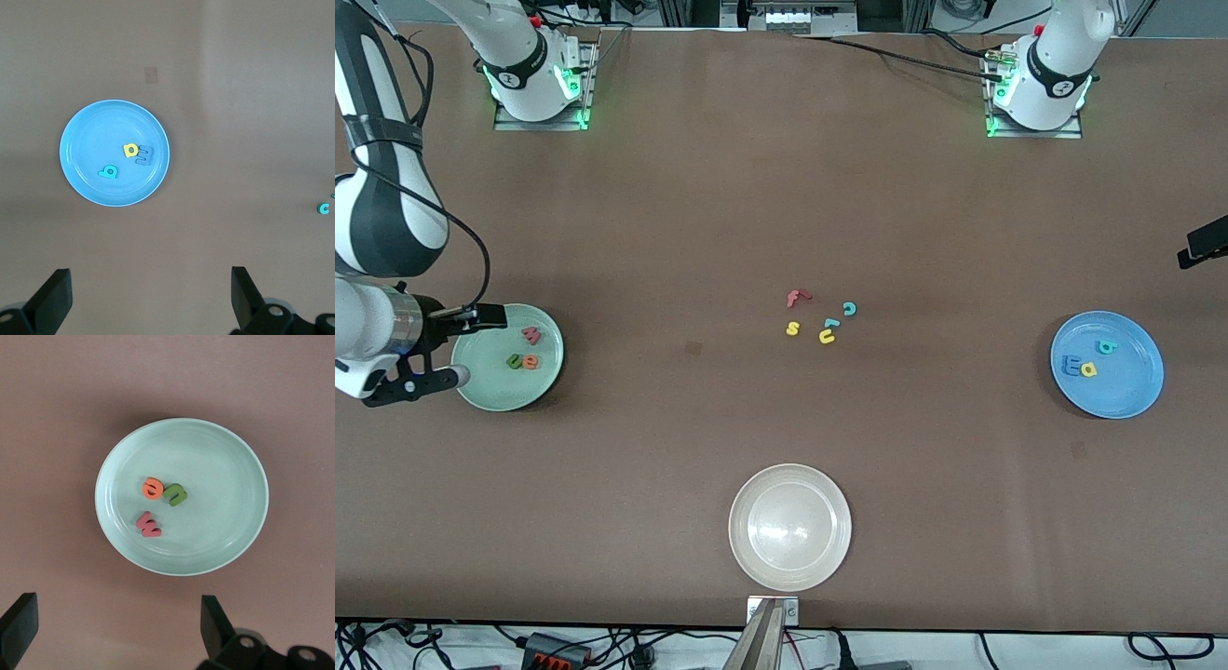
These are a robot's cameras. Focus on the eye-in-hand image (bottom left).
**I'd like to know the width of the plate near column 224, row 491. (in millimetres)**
196mm

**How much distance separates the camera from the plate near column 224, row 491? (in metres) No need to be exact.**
0.33m

